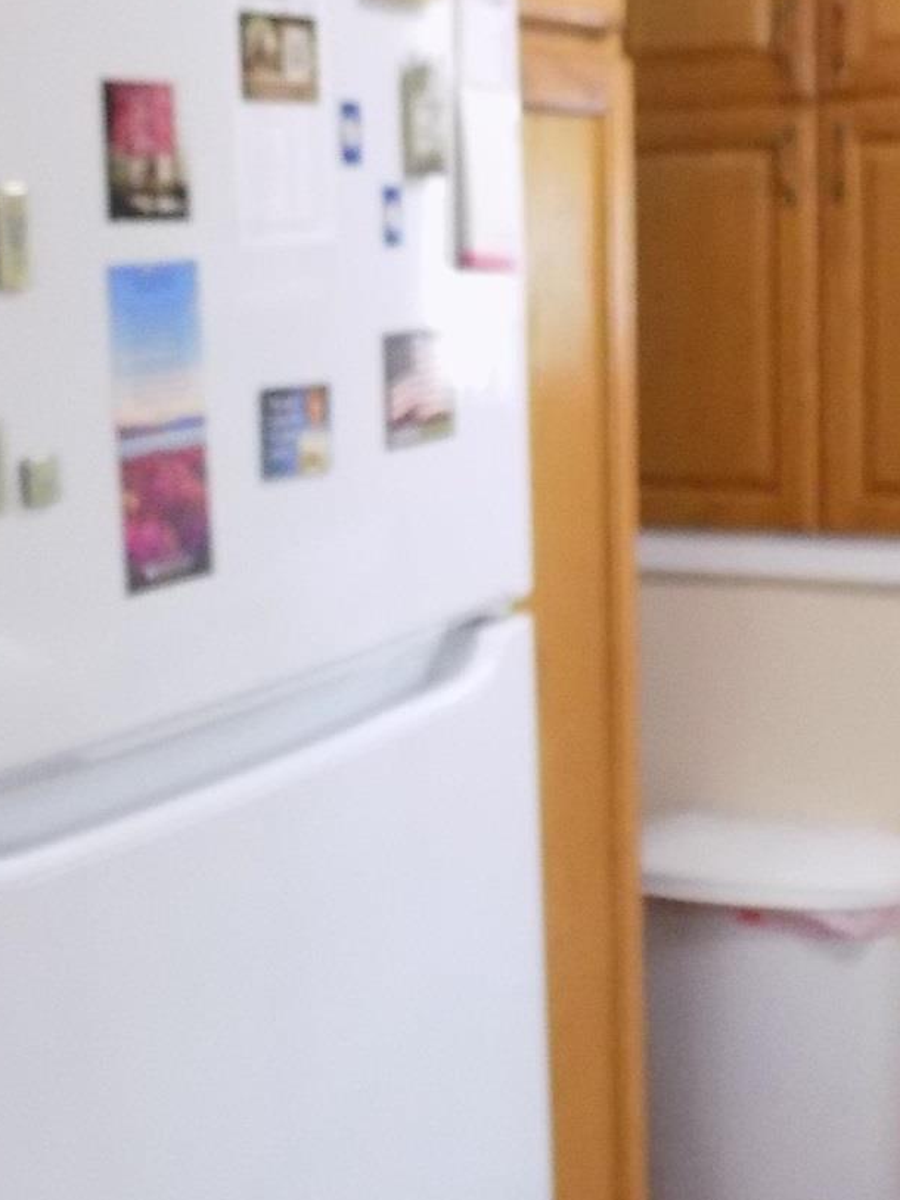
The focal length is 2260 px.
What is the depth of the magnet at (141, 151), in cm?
122.8
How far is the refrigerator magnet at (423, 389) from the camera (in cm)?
149.8
